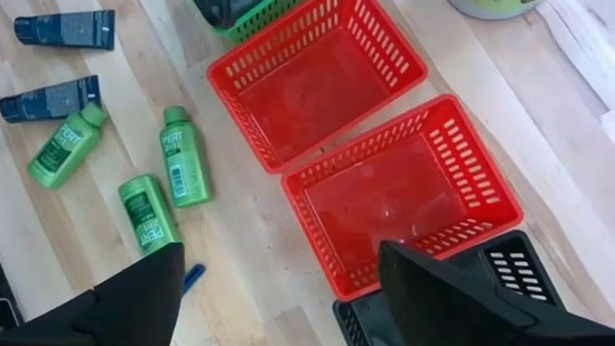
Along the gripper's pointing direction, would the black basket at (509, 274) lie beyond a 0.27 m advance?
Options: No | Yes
No

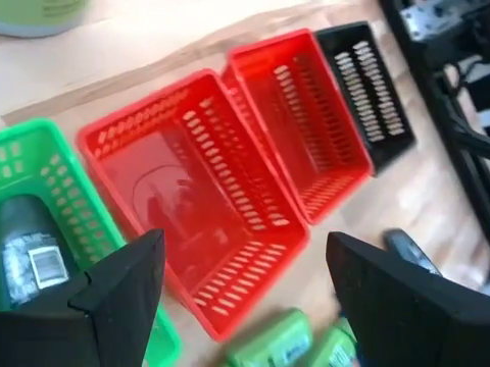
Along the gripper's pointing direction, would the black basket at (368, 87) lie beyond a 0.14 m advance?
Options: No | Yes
Yes

